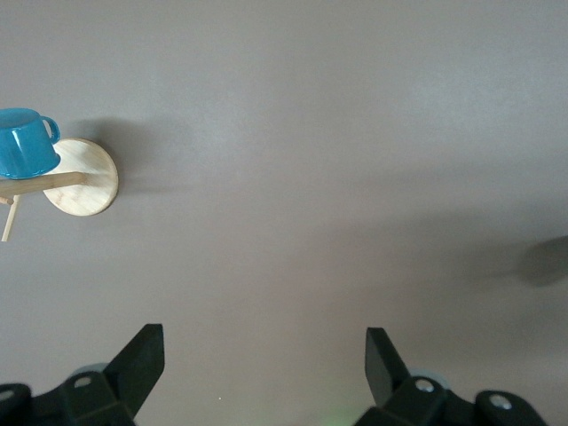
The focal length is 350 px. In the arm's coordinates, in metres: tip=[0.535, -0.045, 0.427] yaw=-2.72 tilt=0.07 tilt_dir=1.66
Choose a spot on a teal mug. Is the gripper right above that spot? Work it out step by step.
Teal mug: pixel (25, 141)
Spot straight below the gripper: (286, 215)
Gap right in the picture: about -0.325 m
Gap up in the picture: about 0.121 m
Picture right, in the arm's axes = (cos(yaw), sin(yaw)) = (cos(-2.72), sin(-2.72)) = (-0.912, -0.409)
Picture up, in the arm's axes = (-sin(yaw), cos(yaw)) = (0.409, -0.912)
Move = gap right * picture right + gap up * picture up = -0.325 * (-0.912, -0.409) + 0.121 * (0.409, -0.912) = (0.346, 0.023) m
Goal = tip + move = (0.535, -0.045) + (0.346, 0.023) = (0.881, -0.022) m
Distance to move = sqrt(0.346^2 + 0.023^2) = 0.347 m
Lined up (within 0.02 m)? 0.347 >= 0.02, so no
